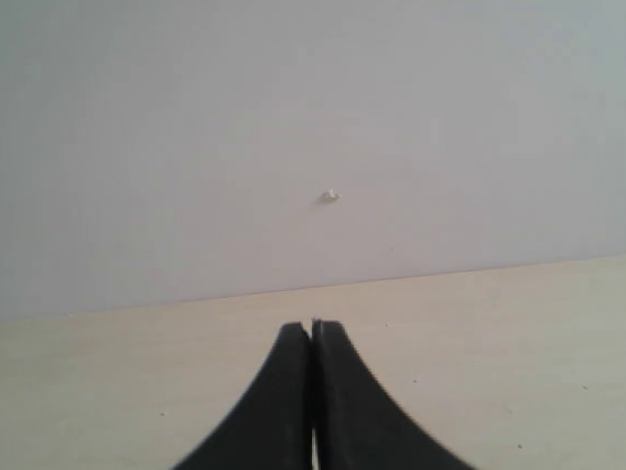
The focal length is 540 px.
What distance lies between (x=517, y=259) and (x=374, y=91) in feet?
1.06

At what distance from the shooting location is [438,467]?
67mm

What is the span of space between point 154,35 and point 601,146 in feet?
1.87

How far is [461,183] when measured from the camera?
27.72 inches

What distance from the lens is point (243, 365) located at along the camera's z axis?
56.5 centimetres

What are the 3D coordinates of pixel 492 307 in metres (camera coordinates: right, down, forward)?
(0.216, 0.087, 0.664)

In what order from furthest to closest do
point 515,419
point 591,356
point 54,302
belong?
point 54,302, point 591,356, point 515,419

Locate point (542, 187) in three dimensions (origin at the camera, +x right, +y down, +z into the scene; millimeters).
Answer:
(304, -64, 727)

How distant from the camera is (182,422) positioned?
48.5cm

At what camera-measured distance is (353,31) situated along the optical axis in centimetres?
60.4

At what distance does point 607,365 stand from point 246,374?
35.3 cm

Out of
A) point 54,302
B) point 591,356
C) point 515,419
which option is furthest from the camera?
point 54,302

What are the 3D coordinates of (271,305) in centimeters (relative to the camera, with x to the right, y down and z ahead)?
(-5.3, 8.9, 69.2)

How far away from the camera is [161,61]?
1.910 feet

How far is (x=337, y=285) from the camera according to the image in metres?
0.74

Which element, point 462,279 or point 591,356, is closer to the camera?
point 591,356

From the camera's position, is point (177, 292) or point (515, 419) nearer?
point (515, 419)

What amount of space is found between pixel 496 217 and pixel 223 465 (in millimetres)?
715

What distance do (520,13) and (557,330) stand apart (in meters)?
0.36

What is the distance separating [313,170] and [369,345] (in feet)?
0.72

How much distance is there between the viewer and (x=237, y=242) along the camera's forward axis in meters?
0.68

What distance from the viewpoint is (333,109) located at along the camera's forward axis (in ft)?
2.09

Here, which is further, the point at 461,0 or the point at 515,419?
the point at 461,0
